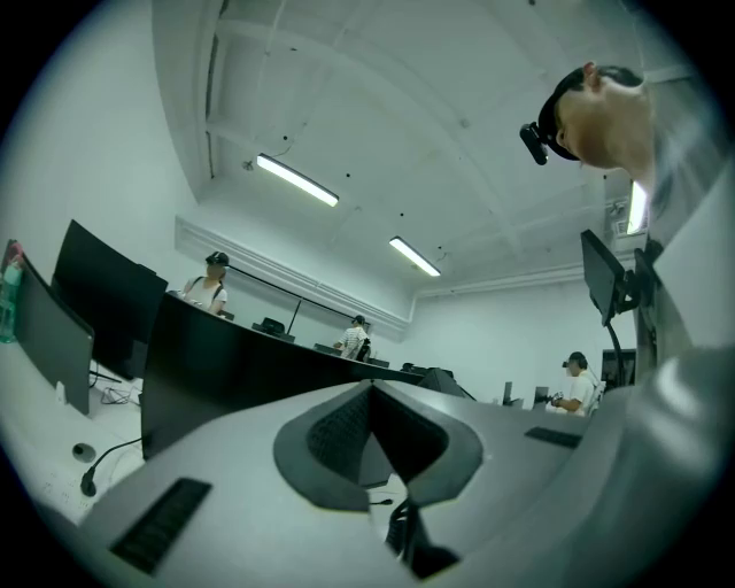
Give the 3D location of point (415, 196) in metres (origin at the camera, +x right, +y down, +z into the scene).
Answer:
(0.712, -1.484, 2.390)

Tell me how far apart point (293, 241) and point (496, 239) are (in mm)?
3766

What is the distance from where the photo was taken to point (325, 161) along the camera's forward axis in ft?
7.038

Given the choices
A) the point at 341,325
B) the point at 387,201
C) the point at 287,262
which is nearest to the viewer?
the point at 387,201

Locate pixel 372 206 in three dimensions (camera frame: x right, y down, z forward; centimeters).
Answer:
(7.3, -148.1, 272.1)

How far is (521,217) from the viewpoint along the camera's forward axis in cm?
197.9

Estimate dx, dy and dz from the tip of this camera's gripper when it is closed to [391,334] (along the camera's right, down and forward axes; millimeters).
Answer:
(580, 998, 4291)

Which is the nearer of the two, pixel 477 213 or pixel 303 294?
pixel 477 213

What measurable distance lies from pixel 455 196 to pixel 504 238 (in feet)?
4.027

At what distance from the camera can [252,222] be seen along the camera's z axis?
9.209 ft

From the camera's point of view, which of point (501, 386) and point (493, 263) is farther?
point (493, 263)

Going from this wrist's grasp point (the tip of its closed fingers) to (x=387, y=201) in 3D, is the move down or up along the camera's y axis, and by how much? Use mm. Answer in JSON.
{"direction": "up", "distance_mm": 1562}

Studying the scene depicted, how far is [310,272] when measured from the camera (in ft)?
10.796

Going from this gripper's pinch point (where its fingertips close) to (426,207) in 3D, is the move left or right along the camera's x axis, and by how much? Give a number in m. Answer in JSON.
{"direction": "right", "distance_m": 0.913}

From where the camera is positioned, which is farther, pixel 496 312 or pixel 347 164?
pixel 496 312

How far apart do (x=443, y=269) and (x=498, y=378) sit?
8.407 ft

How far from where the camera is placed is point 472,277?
3448mm

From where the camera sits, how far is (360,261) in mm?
3803

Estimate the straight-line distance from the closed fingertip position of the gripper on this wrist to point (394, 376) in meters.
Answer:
0.341

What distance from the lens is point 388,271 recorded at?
4.149 meters

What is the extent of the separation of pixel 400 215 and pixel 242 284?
3.193 metres

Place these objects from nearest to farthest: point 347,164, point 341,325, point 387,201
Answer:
1. point 347,164
2. point 387,201
3. point 341,325

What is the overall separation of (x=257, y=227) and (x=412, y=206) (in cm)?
283.3

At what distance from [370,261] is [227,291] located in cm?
302.9

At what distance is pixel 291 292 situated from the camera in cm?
337.5

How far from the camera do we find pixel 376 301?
3907 millimetres

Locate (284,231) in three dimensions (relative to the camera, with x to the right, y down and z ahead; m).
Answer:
(-1.643, -1.233, 3.090)
